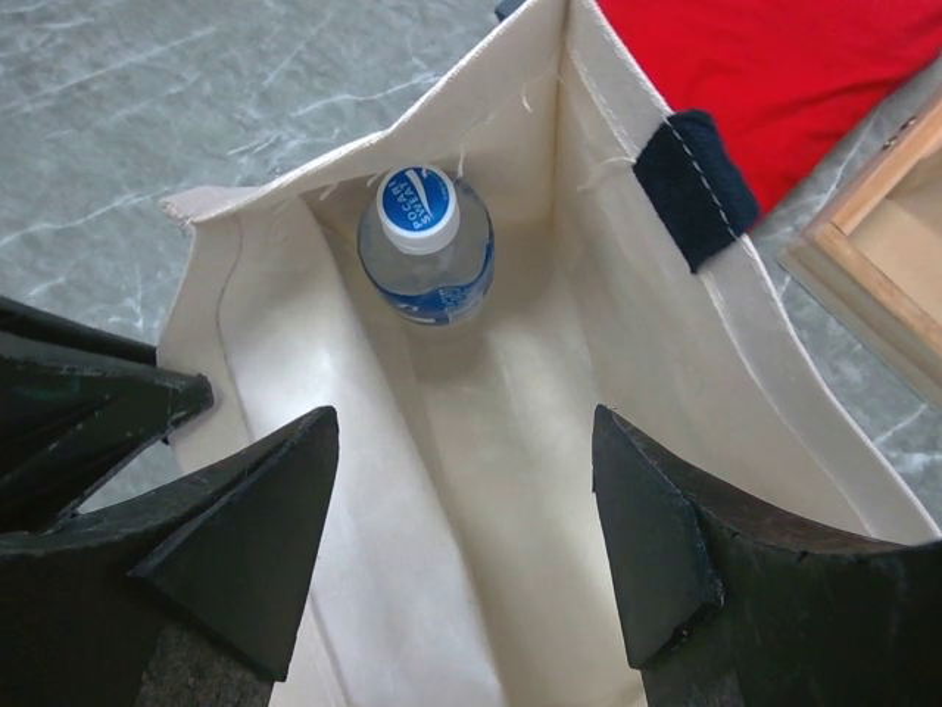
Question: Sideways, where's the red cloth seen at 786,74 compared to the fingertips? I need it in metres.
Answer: Right by 0.209 m.

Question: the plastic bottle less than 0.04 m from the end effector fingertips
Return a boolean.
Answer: False

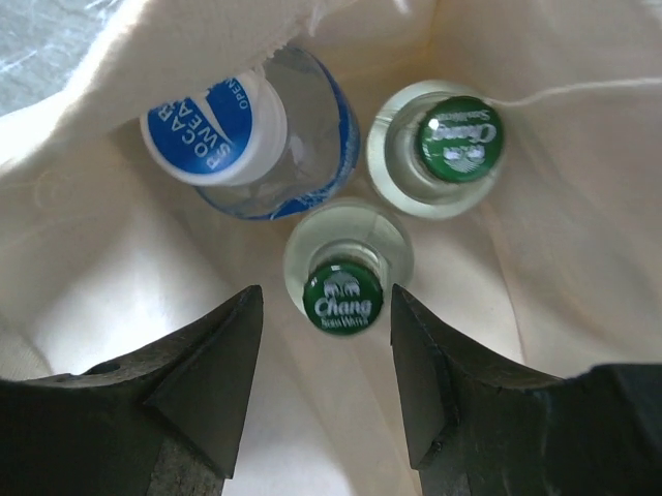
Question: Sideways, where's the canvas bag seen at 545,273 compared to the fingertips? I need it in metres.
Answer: Right by 0.126 m.

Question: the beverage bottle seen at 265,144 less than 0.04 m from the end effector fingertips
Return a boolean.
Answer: False

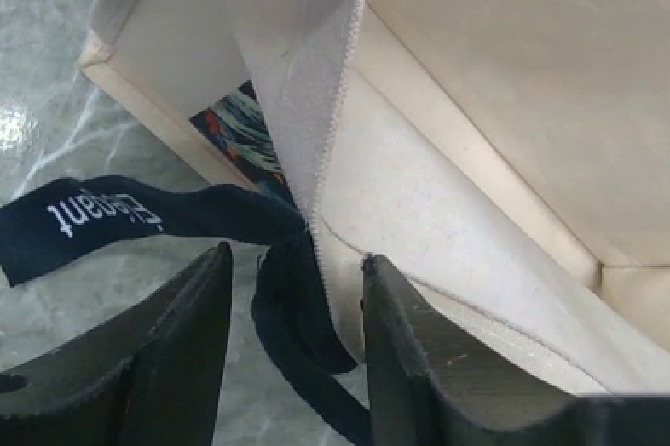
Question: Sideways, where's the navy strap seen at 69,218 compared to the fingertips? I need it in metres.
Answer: Left by 0.115 m.

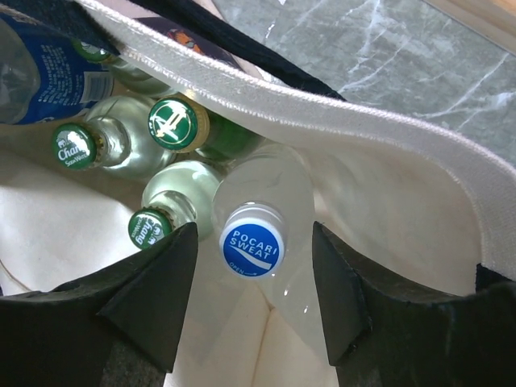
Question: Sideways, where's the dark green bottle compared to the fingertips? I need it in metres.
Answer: Left by 0.033 m.

